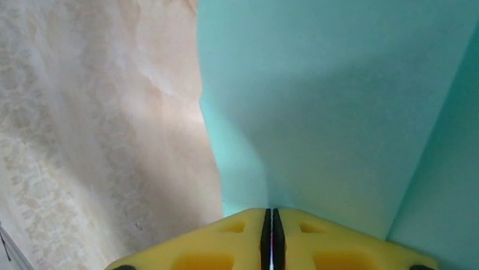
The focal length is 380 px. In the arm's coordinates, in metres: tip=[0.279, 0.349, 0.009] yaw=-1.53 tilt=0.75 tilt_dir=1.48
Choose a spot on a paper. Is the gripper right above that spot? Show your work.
Paper: pixel (349, 41)
Where the gripper would land: (281, 221)
Gap right in the picture ≈ 0.015 m
Gap up in the picture ≈ 0.048 m
Picture right, in the arm's axes = (cos(yaw), sin(yaw)) = (cos(-1.53), sin(-1.53)) = (0.041, -0.999)
Picture up, in the arm's axes = (-sin(yaw), cos(yaw)) = (0.999, 0.041)
Move = gap right · picture right + gap up · picture up = 0.015 · (0.041, -0.999) + 0.048 · (0.999, 0.041) = (0.049, -0.013) m
Target = tip + move = (0.279, 0.349) + (0.049, -0.013) = (0.328, 0.336) m
Distance to move = √(0.049² + (-0.013)²) = 0.051 m
Lined up (within 0.02 m)? 0.051 ≥ 0.02, so no
